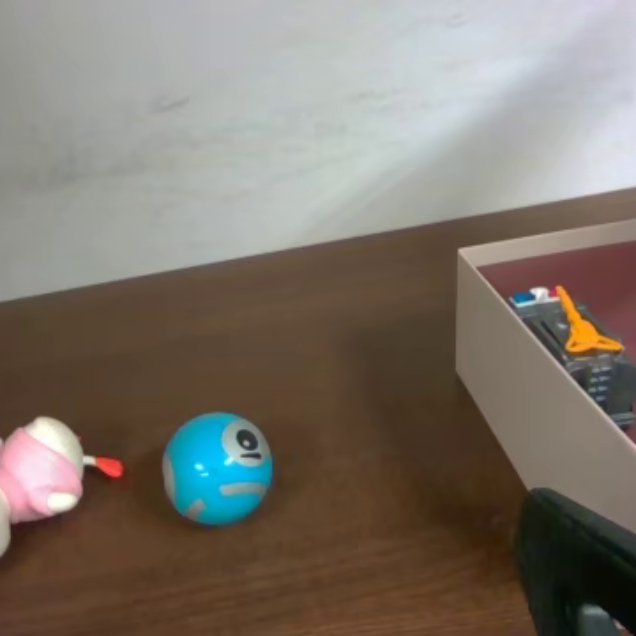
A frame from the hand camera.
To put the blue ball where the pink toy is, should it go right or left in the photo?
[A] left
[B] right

A

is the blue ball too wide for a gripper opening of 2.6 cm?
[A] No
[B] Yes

B

